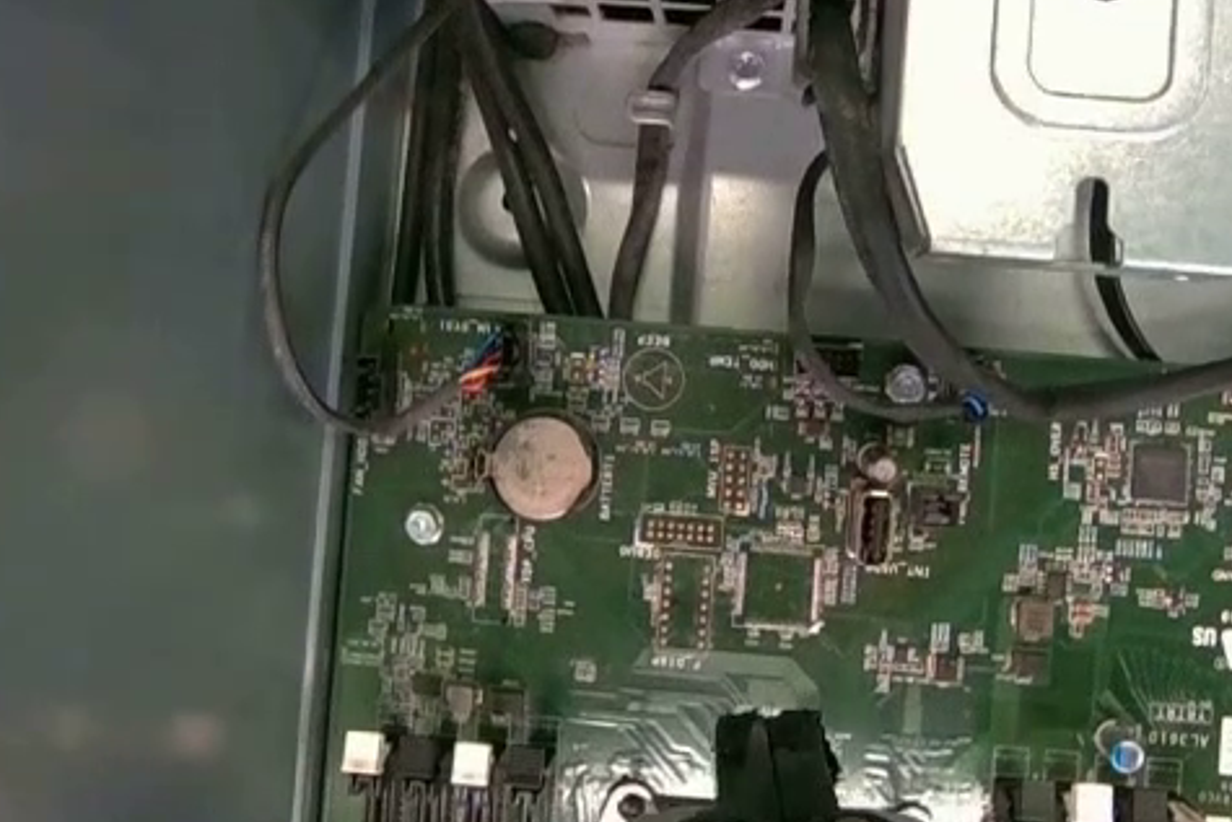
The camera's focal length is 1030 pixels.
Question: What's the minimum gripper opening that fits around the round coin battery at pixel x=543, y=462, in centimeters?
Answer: Approximately 2.0 cm.

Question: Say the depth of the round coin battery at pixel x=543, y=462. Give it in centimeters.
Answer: Approximately 20.2 cm.

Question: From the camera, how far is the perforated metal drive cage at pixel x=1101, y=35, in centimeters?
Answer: Approximately 12.5 cm.

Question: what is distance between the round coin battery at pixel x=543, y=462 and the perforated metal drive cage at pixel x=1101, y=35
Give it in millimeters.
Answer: Approximately 127 mm.

